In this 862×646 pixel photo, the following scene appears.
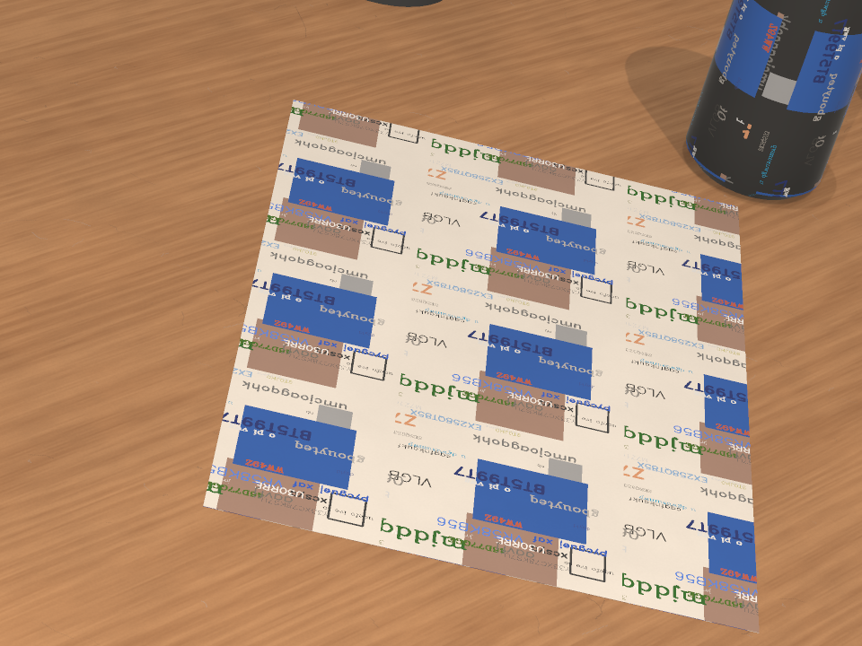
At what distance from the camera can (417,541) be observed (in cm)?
98.4

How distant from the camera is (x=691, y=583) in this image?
3.285ft

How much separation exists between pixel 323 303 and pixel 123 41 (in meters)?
0.20

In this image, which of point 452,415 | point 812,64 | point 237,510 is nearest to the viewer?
point 237,510

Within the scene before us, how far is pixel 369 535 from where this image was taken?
0.98 meters

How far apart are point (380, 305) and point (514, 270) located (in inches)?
2.91

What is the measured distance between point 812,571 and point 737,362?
0.431 ft

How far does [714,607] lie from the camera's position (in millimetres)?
993

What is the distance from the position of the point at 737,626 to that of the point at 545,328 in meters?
0.18

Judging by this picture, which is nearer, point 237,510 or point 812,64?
point 237,510

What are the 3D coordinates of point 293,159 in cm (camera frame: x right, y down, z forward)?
(-6.0, -7.2, 117.5)

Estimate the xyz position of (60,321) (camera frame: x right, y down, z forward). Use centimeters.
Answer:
(-14.4, -0.1, 104.1)

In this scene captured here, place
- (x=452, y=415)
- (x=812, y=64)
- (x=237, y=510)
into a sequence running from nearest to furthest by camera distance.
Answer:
(x=237, y=510) < (x=452, y=415) < (x=812, y=64)

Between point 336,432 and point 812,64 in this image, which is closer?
point 336,432

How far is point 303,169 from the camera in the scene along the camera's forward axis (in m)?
1.17

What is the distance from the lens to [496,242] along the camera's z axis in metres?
1.16

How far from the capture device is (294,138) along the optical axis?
3.900 ft

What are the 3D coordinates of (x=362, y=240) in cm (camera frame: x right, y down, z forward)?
(-2.9, -3.5, 113.6)

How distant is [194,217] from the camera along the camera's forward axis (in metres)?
1.12

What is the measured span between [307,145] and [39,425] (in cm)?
24.8

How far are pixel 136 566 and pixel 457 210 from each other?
0.29m

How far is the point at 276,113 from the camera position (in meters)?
1.20
